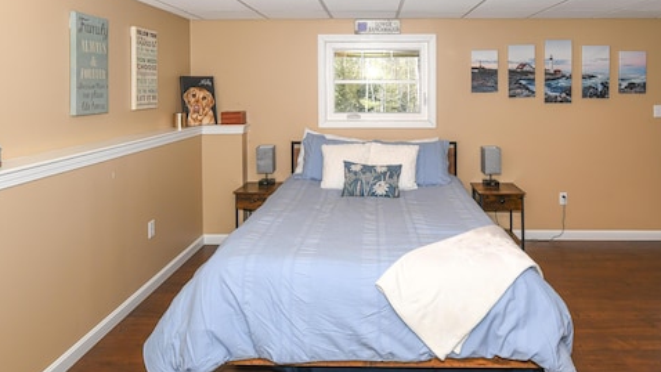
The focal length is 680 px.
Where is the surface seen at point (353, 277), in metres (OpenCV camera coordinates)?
(0.10, 0.40, 3.00)

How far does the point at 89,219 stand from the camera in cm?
384

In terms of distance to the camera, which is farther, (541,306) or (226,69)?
(226,69)

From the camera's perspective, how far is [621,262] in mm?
5517

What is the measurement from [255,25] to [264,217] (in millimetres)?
2729

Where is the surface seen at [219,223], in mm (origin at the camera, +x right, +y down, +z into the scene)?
(-1031, 346, 6319)

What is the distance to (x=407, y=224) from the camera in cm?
386

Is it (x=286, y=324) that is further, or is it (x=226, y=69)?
(x=226, y=69)

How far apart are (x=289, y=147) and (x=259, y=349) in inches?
136

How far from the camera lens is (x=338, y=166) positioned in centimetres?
540

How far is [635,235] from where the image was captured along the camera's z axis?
20.5 feet

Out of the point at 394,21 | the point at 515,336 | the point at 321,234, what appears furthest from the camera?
the point at 394,21

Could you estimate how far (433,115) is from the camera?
6169 mm

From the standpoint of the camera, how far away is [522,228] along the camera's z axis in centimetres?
592

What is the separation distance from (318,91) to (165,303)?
252 cm

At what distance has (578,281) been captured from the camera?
16.3ft

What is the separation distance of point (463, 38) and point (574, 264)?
87.4 inches

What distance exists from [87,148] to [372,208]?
1784 mm

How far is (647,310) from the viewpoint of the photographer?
14.2ft

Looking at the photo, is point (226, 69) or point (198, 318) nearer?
point (198, 318)

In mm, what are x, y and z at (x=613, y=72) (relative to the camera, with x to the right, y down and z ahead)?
(2581, -1034, 6109)

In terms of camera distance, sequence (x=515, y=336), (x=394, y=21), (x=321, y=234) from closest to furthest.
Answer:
(x=515, y=336)
(x=321, y=234)
(x=394, y=21)

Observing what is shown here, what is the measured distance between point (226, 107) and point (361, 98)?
1255 mm
